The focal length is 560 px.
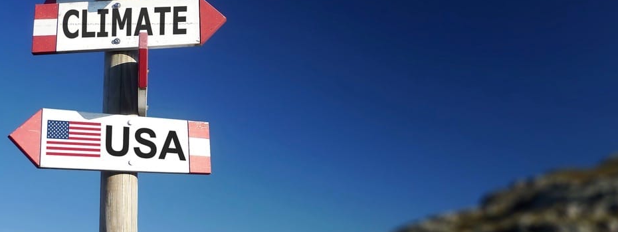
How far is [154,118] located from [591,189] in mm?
5411

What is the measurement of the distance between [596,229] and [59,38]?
766 cm

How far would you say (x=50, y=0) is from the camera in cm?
233

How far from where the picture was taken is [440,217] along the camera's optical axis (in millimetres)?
8108

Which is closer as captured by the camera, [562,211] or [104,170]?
[104,170]

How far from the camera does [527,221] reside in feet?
27.9

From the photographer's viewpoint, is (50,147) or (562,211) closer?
(50,147)

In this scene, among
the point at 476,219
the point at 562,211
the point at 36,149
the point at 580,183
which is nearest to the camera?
the point at 36,149

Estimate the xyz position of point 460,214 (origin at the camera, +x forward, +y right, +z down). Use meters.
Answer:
(8.61, 2.28, 1.49)

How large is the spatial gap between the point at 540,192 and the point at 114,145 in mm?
5035

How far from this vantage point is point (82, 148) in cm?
195

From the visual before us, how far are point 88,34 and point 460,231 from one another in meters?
6.87

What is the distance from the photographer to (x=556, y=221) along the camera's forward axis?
808 centimetres

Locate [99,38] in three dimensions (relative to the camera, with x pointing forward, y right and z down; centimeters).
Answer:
(212, -80, -30)

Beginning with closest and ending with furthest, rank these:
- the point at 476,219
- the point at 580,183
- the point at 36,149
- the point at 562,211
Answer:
the point at 36,149, the point at 580,183, the point at 562,211, the point at 476,219

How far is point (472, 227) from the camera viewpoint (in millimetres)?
7996

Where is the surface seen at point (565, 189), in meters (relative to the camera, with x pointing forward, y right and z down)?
(6.42, 2.87, 0.82)

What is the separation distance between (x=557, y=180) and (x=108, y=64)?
14.7ft

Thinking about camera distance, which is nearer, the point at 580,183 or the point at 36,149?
the point at 36,149

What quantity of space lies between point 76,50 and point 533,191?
4820 millimetres

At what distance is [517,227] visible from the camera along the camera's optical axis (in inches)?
326

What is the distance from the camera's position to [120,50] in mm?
2153

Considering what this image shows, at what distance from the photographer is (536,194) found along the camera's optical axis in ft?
19.6
